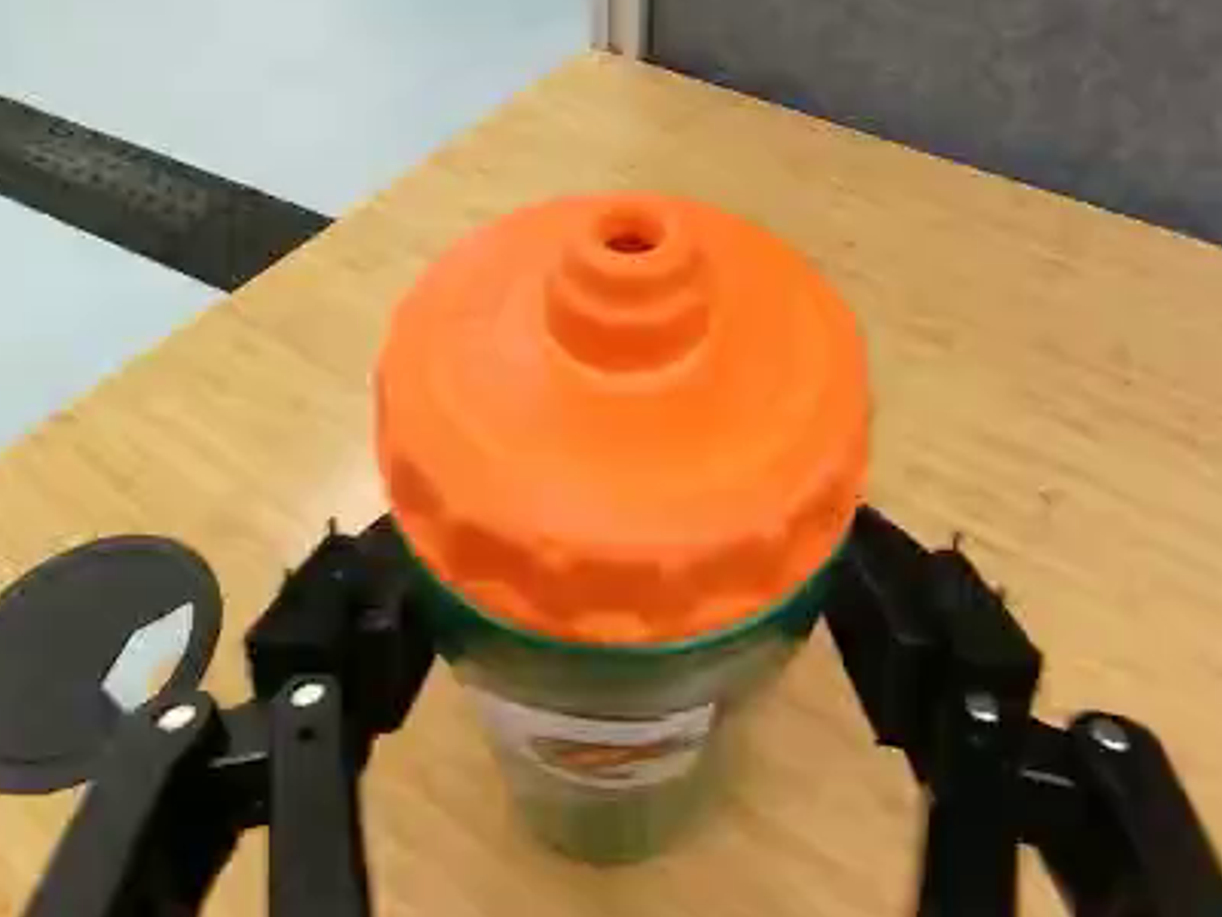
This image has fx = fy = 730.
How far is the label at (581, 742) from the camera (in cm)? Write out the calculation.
Physical size: about 4.1 cm
Opposite edges: (497, 738), (698, 749)
Size in the image = sqrt((698 - 497)^2 + (749 - 738)^2) = 201 px
Distance = focal length * physical size / size in the image = 730 * 4.1 / 201 = 14.9 cm
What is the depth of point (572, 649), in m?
0.116
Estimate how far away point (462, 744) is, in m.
0.249
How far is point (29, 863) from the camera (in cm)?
22.1
